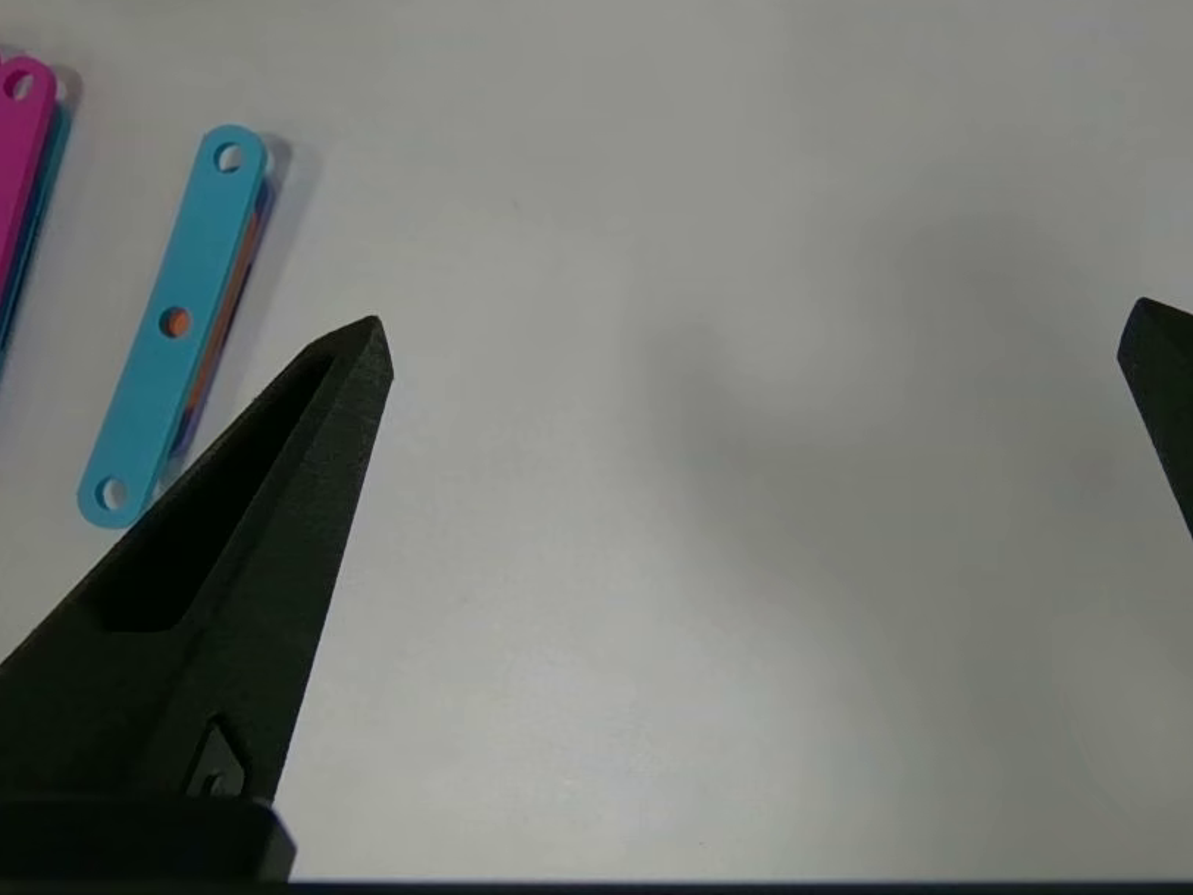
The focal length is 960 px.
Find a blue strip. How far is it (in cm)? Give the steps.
Location: (222, 199)
Endpoints: (109, 526), (250, 131)
Size in pixels = √((250 − 109)² + (526 − 131)²) = 419 px
True size ≈ 11.7 cm
Depth = focal length × true size / size in pixels = 960 × 11.7 / 419 = 26.8 cm
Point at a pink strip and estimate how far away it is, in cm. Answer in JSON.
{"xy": [19, 99], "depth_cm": 28.4}
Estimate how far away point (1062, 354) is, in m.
0.257
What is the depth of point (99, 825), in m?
0.060
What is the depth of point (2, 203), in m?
0.279
